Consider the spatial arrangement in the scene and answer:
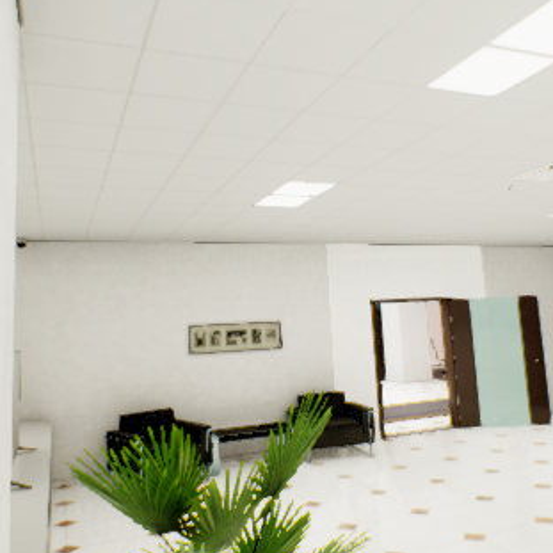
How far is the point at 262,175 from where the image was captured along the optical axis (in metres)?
4.70

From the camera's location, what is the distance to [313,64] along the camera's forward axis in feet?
9.00

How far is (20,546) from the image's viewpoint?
2.73 meters

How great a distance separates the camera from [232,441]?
26.2 ft

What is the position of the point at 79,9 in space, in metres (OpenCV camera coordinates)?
(-0.77, -1.05, 2.21)

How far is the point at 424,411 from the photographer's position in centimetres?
1110

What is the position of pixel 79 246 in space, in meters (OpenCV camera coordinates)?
(-2.56, -0.42, 7.52)

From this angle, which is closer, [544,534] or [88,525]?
[544,534]

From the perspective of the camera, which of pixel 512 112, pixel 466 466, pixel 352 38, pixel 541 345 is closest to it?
pixel 352 38

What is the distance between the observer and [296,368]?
27.6ft

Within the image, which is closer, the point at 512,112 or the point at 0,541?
the point at 0,541

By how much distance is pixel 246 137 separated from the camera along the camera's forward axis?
12.4 feet

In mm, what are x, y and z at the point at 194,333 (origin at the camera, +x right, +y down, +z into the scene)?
(-1109, 761, 7936)

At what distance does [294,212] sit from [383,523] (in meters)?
3.20

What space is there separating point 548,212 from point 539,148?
120 inches

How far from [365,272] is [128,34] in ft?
22.8

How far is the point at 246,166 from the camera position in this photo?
4.43 metres

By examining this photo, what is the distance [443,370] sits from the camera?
19.2 meters

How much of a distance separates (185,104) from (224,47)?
689 mm

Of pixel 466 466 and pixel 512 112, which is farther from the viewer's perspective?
pixel 466 466

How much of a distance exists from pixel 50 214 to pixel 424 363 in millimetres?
13352

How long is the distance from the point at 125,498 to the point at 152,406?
6.20 m

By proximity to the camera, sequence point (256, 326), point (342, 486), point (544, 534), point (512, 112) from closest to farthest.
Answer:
1. point (512, 112)
2. point (544, 534)
3. point (342, 486)
4. point (256, 326)
